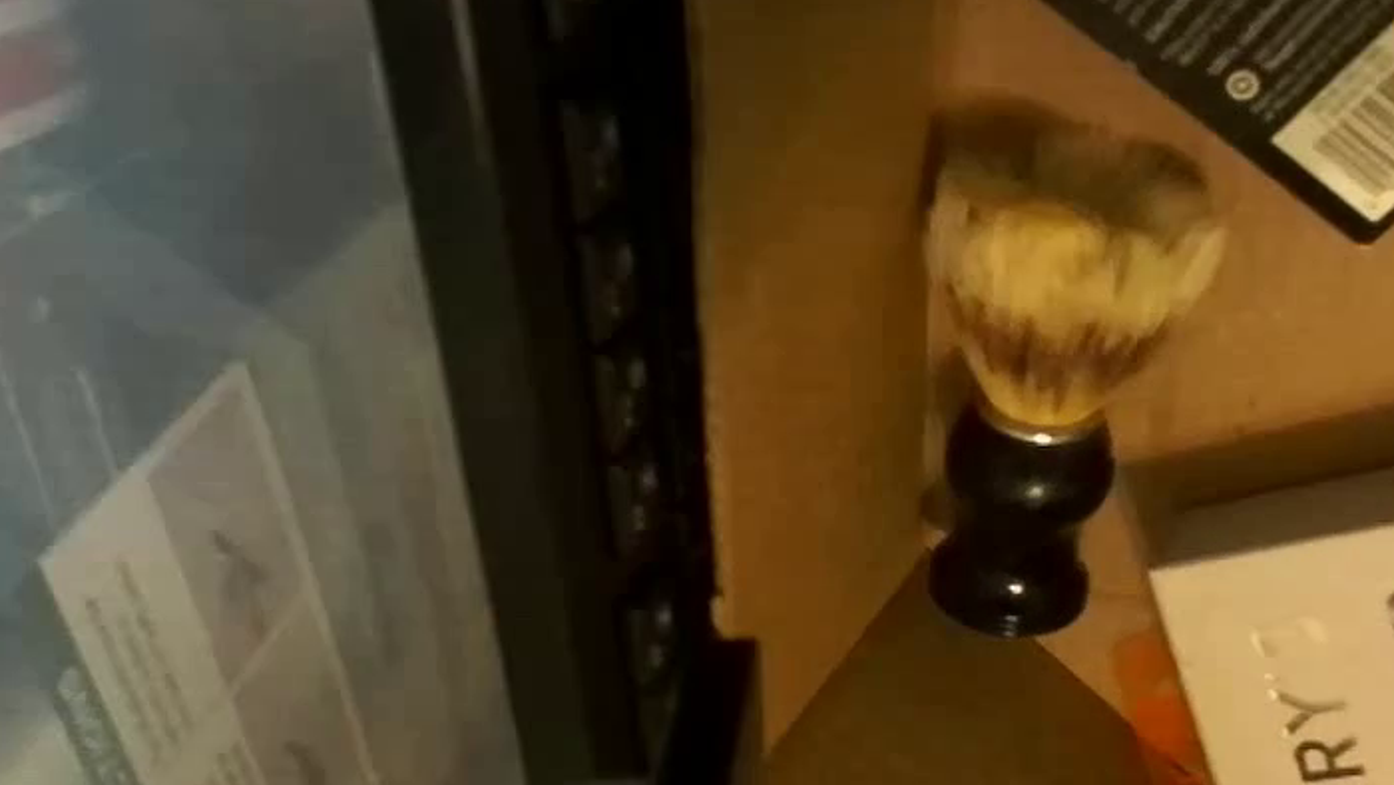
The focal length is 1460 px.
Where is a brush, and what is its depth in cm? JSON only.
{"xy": [1072, 220], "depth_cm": 26.9}
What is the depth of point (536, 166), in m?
0.195
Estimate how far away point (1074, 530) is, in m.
0.320
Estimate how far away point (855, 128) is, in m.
0.265
